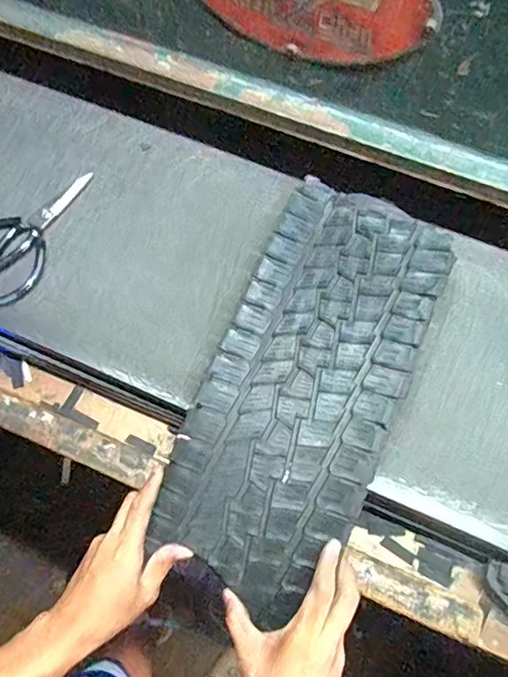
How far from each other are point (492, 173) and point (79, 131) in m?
0.479

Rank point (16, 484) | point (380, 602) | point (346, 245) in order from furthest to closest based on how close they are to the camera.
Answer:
point (16, 484) → point (346, 245) → point (380, 602)

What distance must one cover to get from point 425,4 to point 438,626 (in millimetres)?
532

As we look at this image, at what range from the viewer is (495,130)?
467 millimetres

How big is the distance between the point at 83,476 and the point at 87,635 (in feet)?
3.589

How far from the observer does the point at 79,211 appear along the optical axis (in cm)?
58.1

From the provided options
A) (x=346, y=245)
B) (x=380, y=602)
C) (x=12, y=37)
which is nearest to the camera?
(x=380, y=602)

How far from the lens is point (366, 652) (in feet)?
4.397

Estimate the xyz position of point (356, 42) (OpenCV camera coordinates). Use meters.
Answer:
(0.090, -0.260, 0.443)

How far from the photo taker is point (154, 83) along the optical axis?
1.872 ft

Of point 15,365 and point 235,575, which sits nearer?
point 235,575

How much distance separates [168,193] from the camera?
59.6cm

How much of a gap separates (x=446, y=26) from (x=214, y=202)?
0.953 ft

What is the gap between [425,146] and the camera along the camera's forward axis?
1.632 ft

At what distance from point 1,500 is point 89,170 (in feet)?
3.927

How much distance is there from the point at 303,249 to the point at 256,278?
0.200 ft

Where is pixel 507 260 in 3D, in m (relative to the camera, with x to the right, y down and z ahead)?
(0.277, -0.086, 0.553)

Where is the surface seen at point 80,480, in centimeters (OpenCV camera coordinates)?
(-50.8, 41.8, 145.9)

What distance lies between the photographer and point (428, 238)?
52.4cm

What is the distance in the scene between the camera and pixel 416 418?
509 millimetres

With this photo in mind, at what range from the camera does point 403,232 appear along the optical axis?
20.99 inches

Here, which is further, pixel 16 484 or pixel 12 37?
pixel 16 484

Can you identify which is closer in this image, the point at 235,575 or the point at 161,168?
the point at 235,575
